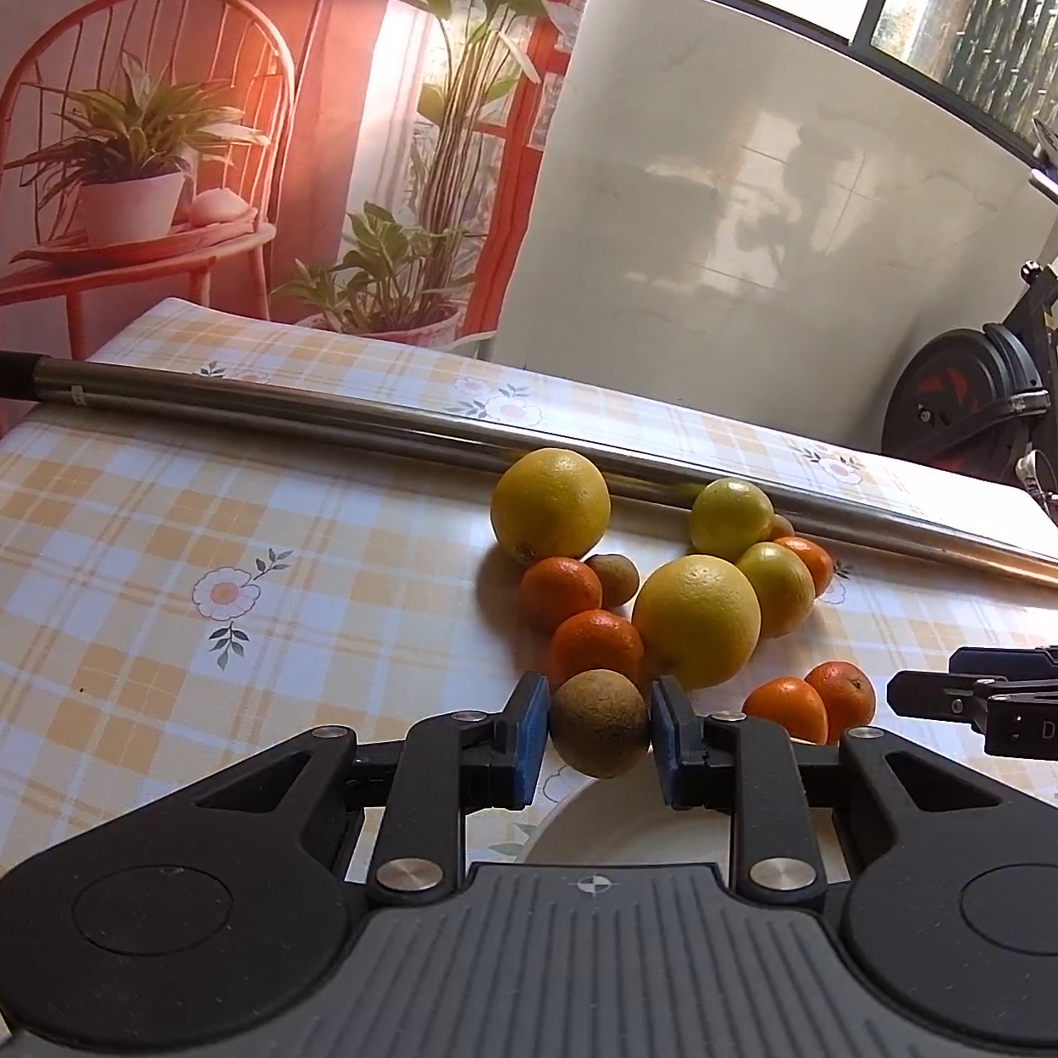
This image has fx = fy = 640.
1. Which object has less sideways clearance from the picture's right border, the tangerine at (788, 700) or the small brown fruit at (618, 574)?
the tangerine
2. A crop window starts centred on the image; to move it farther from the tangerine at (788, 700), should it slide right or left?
left
